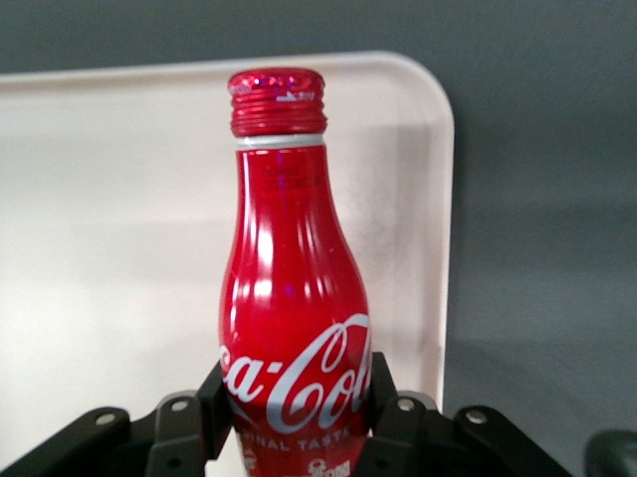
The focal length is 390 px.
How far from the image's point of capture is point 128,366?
0.220 meters

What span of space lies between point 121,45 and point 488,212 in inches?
8.21

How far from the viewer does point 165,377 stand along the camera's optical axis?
21.7 cm

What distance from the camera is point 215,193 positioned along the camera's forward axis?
7.94 inches

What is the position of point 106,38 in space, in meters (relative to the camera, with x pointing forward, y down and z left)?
(0.204, -0.108, 0.116)

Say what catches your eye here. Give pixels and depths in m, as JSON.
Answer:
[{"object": "tray", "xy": [119, 199], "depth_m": 0.211}, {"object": "coke bottle", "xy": [293, 298], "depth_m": 0.105}]

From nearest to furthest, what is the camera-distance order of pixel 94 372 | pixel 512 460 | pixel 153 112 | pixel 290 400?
1. pixel 512 460
2. pixel 290 400
3. pixel 153 112
4. pixel 94 372

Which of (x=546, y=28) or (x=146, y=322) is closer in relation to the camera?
(x=546, y=28)

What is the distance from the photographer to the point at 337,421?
11.6 centimetres

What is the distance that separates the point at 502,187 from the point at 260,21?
0.144m

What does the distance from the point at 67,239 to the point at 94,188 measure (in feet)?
0.116

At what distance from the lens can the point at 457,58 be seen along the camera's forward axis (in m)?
0.178

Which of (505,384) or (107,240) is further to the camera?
(107,240)

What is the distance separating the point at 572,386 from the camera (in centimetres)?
18.4

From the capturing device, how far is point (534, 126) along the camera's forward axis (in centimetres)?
17.5

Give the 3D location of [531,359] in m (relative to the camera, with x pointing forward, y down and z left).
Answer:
(0.185, 0.059, -0.102)

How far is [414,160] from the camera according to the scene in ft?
0.605

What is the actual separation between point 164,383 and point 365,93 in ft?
0.628
